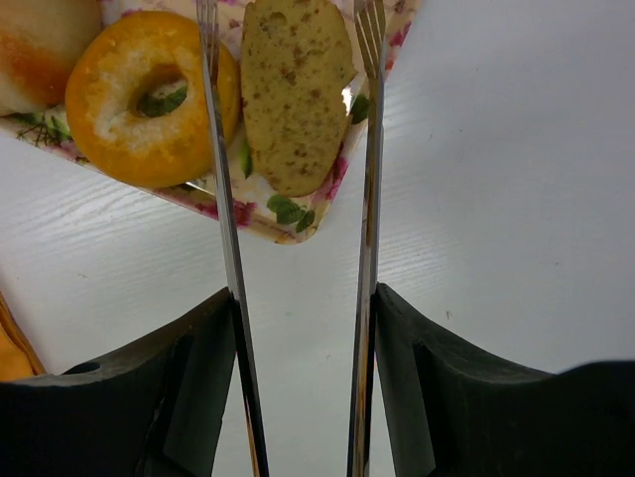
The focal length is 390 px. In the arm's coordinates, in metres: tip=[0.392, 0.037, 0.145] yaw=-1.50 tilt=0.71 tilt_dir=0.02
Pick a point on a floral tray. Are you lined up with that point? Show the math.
Floral tray: pixel (281, 219)
Going straight down, the gripper lands at: (304, 242)
Gap right in the picture ≈ -0.015 m
Gap up in the picture ≈ 0.016 m
Picture right, in the arm's axes = (cos(yaw), sin(yaw)) = (cos(-1.50), sin(-1.50)) = (0.071, -0.997)
Picture up, in the arm's axes = (-sin(yaw), cos(yaw)) = (0.997, 0.071)
Move = gap right * picture right + gap up * picture up = -0.015 * (0.071, -0.997) + 0.016 * (0.997, 0.071) = (0.015, 0.016) m
Target = tip + move = (0.392, 0.037) + (0.015, 0.016) = (0.407, 0.053) m
Distance to move = sqrt(0.015^2 + 0.016^2) = 0.022 m
Lined up (within 0.02 m)? 0.022 >= 0.02, so no
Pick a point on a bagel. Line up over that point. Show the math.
Bagel: pixel (149, 50)
Going straight down, the gripper lands at: (304, 242)
Gap right in the picture ≈ -0.076 m
Gap up in the picture ≈ 0.107 m
Picture right, in the arm's axes = (cos(yaw), sin(yaw)) = (cos(-1.50), sin(-1.50)) = (0.071, -0.997)
Picture up, in the arm's axes = (-sin(yaw), cos(yaw)) = (0.997, 0.071)
Move = gap right * picture right + gap up * picture up = -0.076 * (0.071, -0.997) + 0.107 * (0.997, 0.071) = (0.101, 0.083) m
Target = tip + move = (0.392, 0.037) + (0.101, 0.083) = (0.493, 0.120) m
Distance to move = sqrt(0.101^2 + 0.083^2) = 0.131 m
Lined up already (within 0.02 m)? 0.131 >= 0.02, so no
